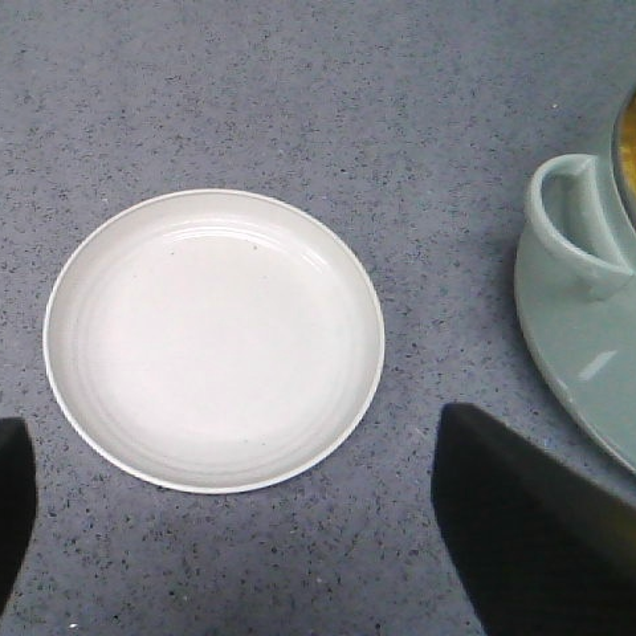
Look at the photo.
[request] Ignore everything else; how wide is the white plate at column 215, row 338 in cm? Roughly is fine. Tell me briefly.
[reply] Something like 19 centimeters.
[request] What's the camera's distance to the white plate at column 215, row 338 in cm? Roughly is fine. Tell me briefly.
[reply] The white plate at column 215, row 338 sits about 40 centimeters away.
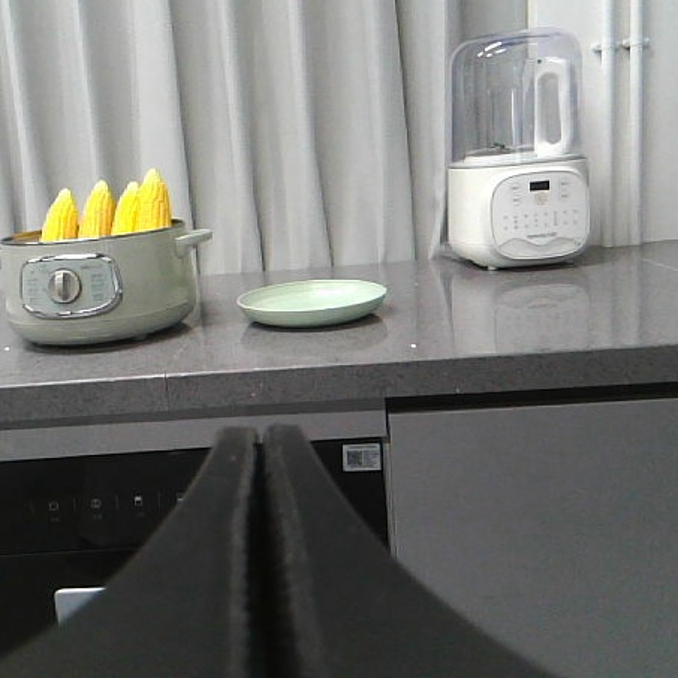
[request] Ignore everything else; how wide is the white blender at column 517, row 156 in cm? Roughly is fine. Tell me briefly.
[reply] Something like 22 centimeters.
[request] What's the camera's distance to the white blender at column 517, row 156 in cm? Roughly is fine. Tell me briefly.
[reply] The white blender at column 517, row 156 sits about 118 centimeters away.
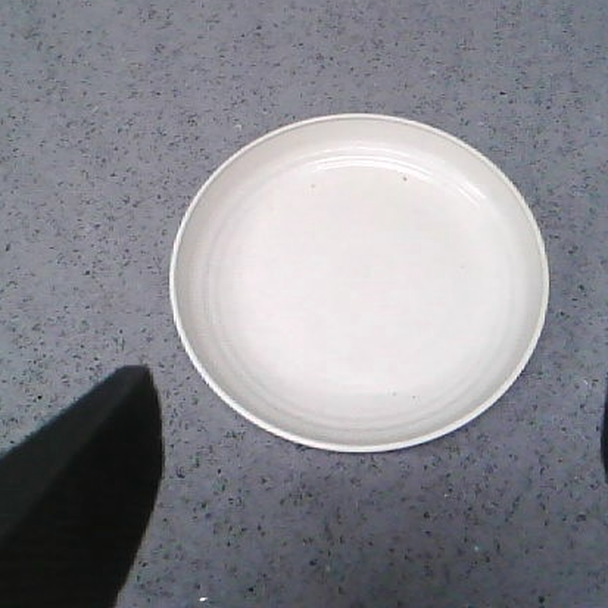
[request] What's the camera's distance to the white plate at column 361, row 277 in cm? Roughly is fine. Tell me briefly.
[reply] The white plate at column 361, row 277 sits about 40 centimeters away.
